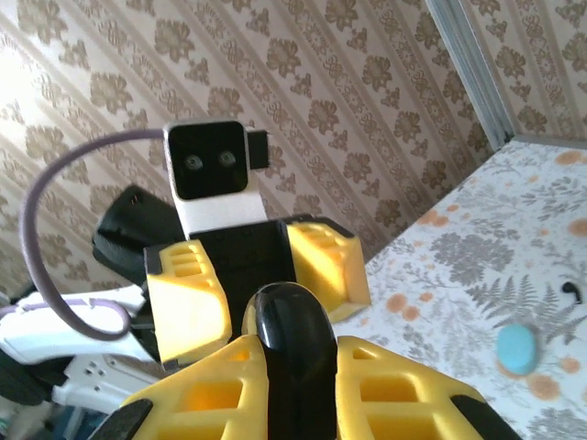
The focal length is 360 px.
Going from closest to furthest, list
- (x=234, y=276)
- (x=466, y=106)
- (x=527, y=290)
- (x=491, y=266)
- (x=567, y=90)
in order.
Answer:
(x=234, y=276) < (x=527, y=290) < (x=491, y=266) < (x=567, y=90) < (x=466, y=106)

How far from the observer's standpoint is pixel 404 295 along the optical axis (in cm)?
63.9

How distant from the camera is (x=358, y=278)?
15.1cm

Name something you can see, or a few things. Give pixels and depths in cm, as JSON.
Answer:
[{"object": "counter", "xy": [477, 247], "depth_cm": 61.6}, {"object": "black disc", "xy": [293, 353], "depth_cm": 8.2}, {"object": "case", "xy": [518, 350], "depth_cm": 42.8}]

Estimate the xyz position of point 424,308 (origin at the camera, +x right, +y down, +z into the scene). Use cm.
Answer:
(21.2, 14.7, 59.1)

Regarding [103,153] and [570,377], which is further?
[103,153]

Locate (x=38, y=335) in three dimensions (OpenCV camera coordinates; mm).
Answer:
(-264, 118, 362)

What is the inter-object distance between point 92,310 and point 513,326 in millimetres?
485

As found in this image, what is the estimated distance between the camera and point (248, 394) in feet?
0.212

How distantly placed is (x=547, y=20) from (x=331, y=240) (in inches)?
25.74

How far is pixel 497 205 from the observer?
66.0 cm

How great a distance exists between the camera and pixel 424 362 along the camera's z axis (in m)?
0.520

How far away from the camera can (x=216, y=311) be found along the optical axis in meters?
0.116

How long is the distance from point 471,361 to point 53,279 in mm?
737

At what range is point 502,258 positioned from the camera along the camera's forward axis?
0.569 m

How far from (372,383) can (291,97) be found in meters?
0.683

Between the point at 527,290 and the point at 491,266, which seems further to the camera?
the point at 491,266

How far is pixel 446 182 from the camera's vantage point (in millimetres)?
852
